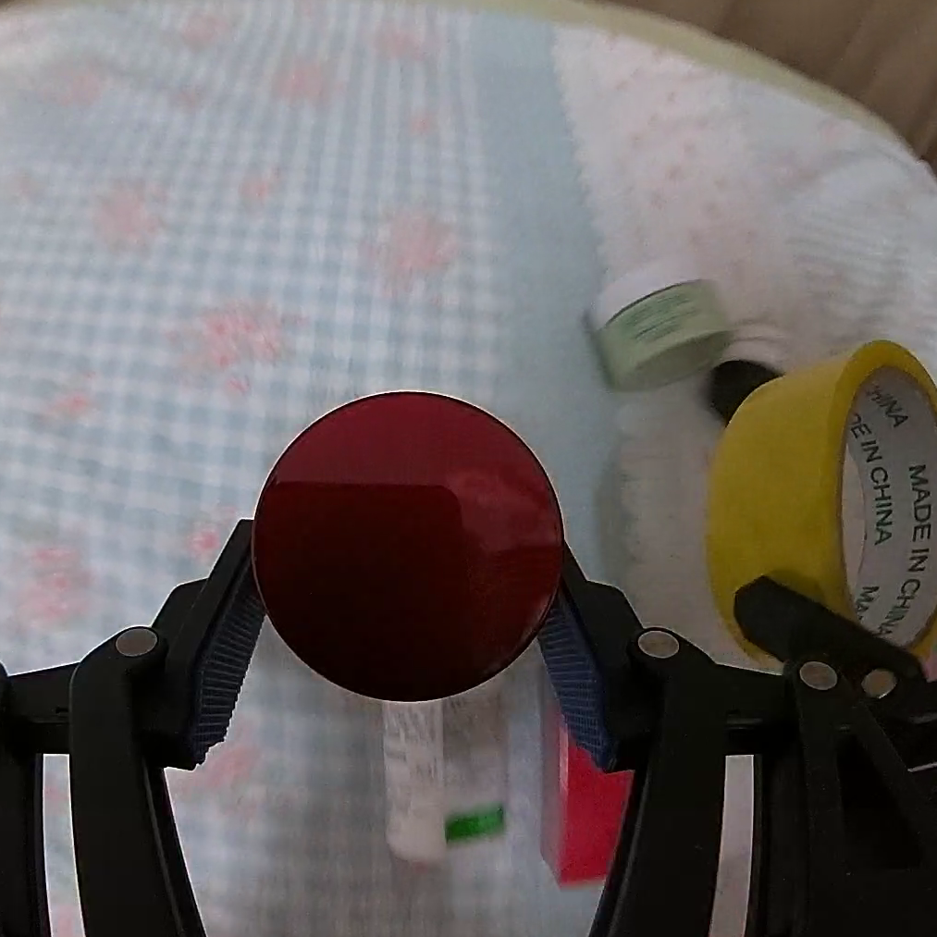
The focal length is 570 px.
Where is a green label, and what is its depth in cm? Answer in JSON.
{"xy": [476, 823], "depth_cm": 21.4}
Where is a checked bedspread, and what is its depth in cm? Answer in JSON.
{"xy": [122, 240], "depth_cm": 31.9}
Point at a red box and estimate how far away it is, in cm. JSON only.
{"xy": [585, 813], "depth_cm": 18.9}
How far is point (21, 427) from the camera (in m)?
0.266
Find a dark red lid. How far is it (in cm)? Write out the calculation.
Pixel: (408, 548)
Edge pixels: (252, 547), (564, 547)
Size in pixels = 564 - 252 = 312 px
Real size: about 5.2 cm
Distance from the camera = focal length * real size / size in pixels = 570 * 5.2 / 312 = 9.5 cm
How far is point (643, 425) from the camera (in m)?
0.305
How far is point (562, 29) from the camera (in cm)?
47.1
